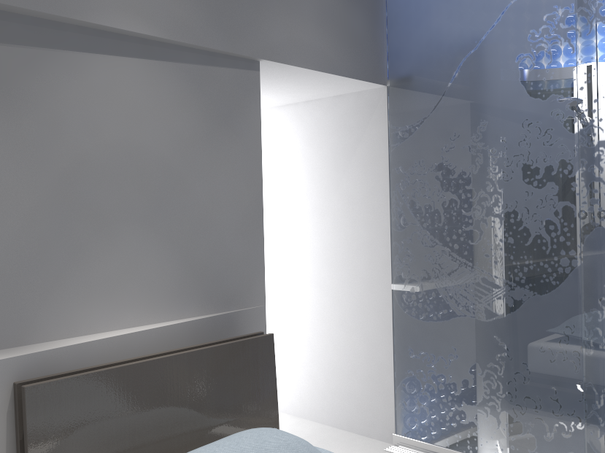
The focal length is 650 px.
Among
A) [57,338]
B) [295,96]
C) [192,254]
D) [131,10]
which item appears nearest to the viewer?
[57,338]

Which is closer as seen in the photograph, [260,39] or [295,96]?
[260,39]

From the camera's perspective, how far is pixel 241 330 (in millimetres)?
2790

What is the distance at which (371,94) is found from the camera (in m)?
3.67

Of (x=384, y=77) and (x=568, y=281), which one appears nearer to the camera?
(x=568, y=281)

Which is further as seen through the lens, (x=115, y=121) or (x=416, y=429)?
(x=416, y=429)

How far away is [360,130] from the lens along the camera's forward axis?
147 inches

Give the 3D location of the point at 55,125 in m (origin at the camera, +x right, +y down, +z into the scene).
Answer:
(-0.85, -0.35, 2.20)

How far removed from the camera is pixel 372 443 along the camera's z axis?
368 cm

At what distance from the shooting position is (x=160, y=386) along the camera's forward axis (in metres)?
2.25

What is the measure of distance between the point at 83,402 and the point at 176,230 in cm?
78

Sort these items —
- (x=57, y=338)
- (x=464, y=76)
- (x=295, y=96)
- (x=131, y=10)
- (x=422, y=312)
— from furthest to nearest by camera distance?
(x=295, y=96) > (x=422, y=312) > (x=464, y=76) > (x=131, y=10) > (x=57, y=338)

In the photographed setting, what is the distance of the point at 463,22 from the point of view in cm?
323

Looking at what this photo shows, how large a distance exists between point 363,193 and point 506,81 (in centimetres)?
102

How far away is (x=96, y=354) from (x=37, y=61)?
1012mm

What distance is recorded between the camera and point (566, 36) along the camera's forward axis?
289 cm

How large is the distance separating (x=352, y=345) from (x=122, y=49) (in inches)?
86.7

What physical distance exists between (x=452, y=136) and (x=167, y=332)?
5.74 feet

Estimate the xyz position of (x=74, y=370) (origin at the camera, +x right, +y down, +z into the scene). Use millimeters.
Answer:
(-740, 468, 2090)

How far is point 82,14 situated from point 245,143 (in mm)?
885

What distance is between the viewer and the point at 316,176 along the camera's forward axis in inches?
156

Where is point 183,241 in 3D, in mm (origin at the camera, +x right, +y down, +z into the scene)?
(-478, 59, 2593)

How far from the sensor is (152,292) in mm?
2485
